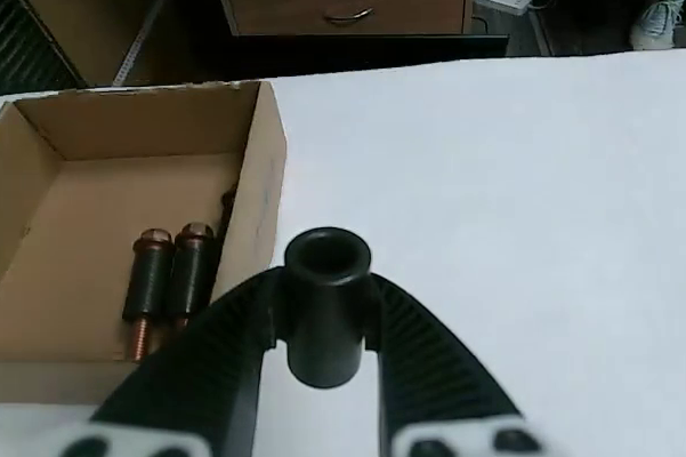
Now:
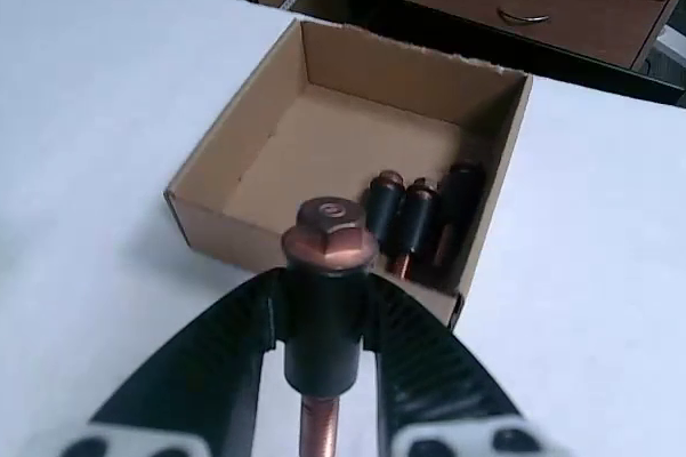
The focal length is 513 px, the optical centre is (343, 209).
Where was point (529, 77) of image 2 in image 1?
[264, 82]
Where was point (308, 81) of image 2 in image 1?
[63, 159]
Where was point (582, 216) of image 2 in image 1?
[372, 203]
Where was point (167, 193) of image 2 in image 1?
out of view
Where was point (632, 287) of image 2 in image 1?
[433, 259]
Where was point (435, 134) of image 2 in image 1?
[210, 169]
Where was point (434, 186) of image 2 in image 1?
[202, 230]
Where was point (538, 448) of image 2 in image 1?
on the gripper
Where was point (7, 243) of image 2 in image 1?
out of view
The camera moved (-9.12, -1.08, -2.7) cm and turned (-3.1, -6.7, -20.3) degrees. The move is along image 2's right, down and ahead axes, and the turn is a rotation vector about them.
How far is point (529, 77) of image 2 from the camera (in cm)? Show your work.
Match in image 1: (264, 82)
Lens distortion: small
Corrected for the turn = (264, 82) rotated by (3.1, 6.7, 20.3) degrees = (377, 44)
Disparity in x = 377 − 529 = -152 px
Pixels from centre = 377 − 343 = 34 px
Depth = (focal length × move right − pixels from centre × move ahead) ÷ disparity = (513 × (-9.12) − 34 × (-2.7)) ÷ (-152) = (-4678.56 − (-91.8)) ÷ (-152) = -4586.76 ÷ (-152) = 30.2 cm
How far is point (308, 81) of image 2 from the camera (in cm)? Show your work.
Match in image 1: (63, 159)
Lens distortion: small
Corrected for the turn = (63, 159) rotated by (3.1, 6.7, 20.3) degrees = (170, 54)
Disparity in x = 170 − 308 = -138 px
Pixels from centre = 170 − 343 = -173 px
Depth = (focal length × move right − pixels from centre × move ahead) ÷ disparity = (513 × (-9.12) − (-173) × (-2.7)) ÷ (-138) = (-4678.56 − 467.1) ÷ (-138) = -5145.66 ÷ (-138) = 37.3 cm
